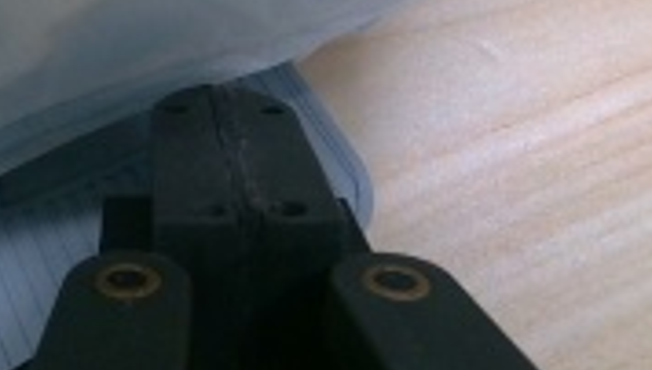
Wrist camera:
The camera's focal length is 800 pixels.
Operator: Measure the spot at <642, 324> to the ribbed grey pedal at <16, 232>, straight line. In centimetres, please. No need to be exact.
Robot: About 9 centimetres.
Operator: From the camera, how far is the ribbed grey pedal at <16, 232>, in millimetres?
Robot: Around 101 millimetres.
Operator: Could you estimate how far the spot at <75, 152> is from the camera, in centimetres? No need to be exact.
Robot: 11 centimetres, roughly.
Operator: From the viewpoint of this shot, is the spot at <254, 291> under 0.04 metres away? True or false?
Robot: false
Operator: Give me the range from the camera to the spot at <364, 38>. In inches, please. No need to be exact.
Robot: Roughly 6 inches from the viewpoint.
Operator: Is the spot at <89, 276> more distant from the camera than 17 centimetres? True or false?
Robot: false
